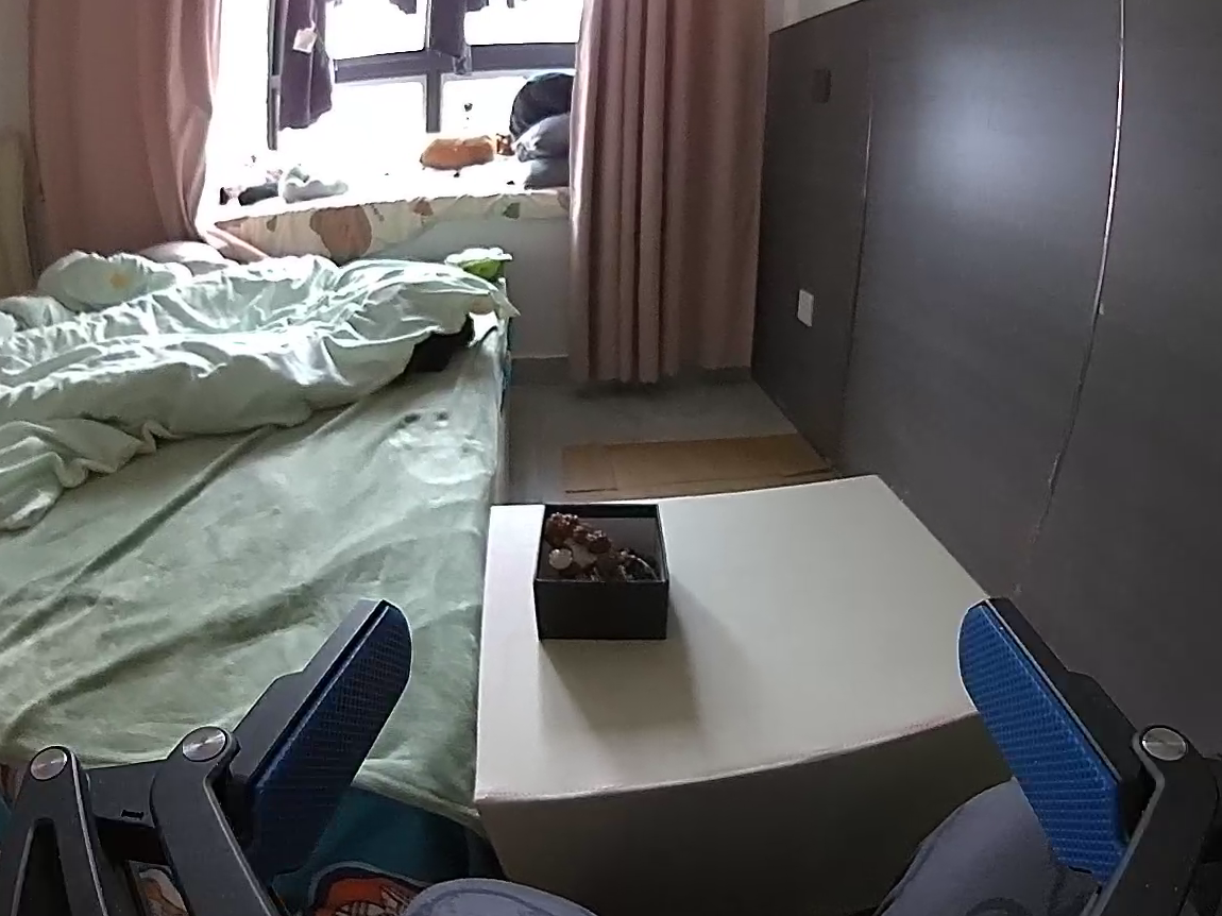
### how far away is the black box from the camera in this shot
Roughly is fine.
47 centimeters.

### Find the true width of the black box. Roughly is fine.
11 centimeters.

